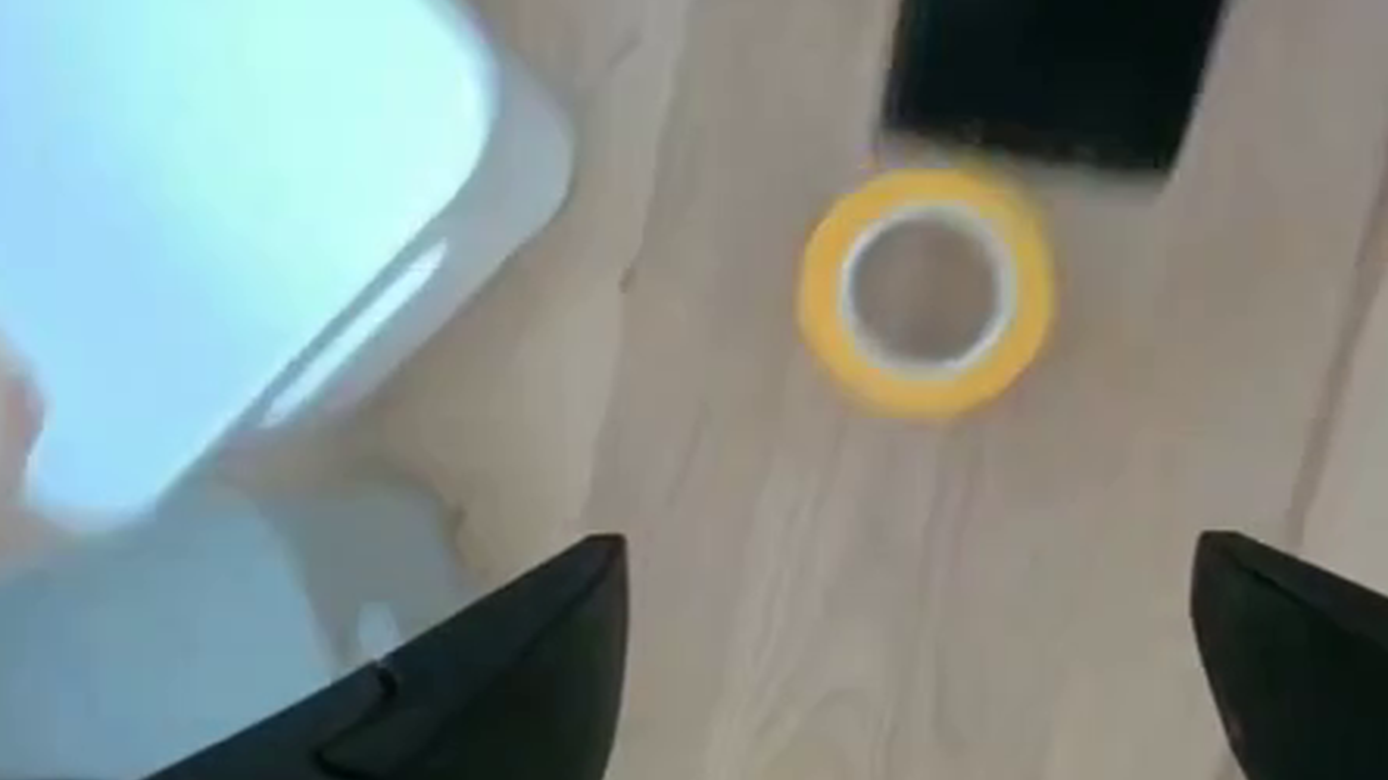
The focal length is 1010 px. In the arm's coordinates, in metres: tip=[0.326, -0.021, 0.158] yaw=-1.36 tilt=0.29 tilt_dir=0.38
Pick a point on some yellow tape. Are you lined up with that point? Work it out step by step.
Yellow tape: pixel (924, 391)
Going straight down, the gripper lands at: (883, 425)
Offset right in the picture ≈ 0.009 m
Offset up in the picture ≈ 0.010 m
Picture right, in the arm's axes = (cos(yaw), sin(yaw)) = (cos(-1.36), sin(-1.36)) = (0.209, -0.978)
Picture up, in the arm's axes = (-sin(yaw), cos(yaw)) = (0.978, 0.209)
Move = offset right · picture right + offset up · picture up = 0.009 · (0.209, -0.978) + 0.010 · (0.978, 0.209) = (0.012, -0.007) m
Target = tip + move = (0.326, -0.021) + (0.012, -0.007) = (0.338, -0.028) m
Length of the move = √(0.012² + (-0.007)²) = 0.014 m
Lined up (within 0.02 m)? 0.014 < 0.02, so yes
